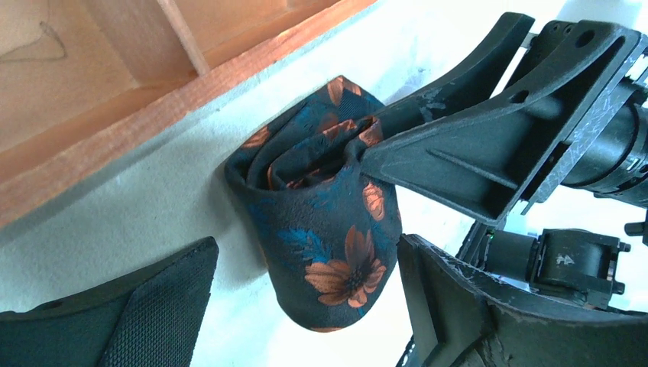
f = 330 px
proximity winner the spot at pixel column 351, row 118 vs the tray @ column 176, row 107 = the tray @ column 176, row 107
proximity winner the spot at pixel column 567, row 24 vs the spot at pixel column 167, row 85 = the spot at pixel column 167, row 85
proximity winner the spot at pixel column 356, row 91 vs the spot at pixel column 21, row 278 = the spot at pixel column 21, row 278
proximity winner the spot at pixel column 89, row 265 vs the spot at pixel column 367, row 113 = the spot at pixel column 89, row 265
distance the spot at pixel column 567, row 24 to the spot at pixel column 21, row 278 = 25 cm
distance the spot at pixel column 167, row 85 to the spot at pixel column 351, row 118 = 12 cm
